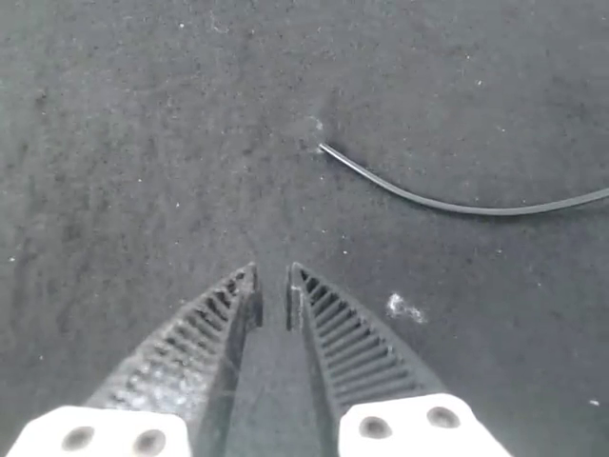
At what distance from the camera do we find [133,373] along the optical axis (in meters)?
0.087

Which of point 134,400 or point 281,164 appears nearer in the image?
point 134,400

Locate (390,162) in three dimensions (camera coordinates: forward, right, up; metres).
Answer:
(0.158, 0.033, 0.022)

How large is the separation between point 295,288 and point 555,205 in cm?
9.5

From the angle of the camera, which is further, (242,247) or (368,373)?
(242,247)

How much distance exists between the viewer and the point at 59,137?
0.582 feet

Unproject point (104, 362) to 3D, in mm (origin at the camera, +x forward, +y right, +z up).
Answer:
(158, -71, -51)

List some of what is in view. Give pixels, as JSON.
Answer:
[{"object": "thin cable", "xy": [429, 202]}]

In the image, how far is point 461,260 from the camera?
148mm

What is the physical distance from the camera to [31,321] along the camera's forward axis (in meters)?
0.165

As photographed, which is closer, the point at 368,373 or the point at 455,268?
the point at 368,373

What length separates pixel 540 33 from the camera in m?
0.159

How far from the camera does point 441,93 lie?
0.160m

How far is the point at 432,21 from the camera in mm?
165

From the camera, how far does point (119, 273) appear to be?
164mm

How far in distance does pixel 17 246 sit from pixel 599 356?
0.212 metres

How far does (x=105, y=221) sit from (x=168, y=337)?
9.0 centimetres

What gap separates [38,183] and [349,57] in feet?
0.438
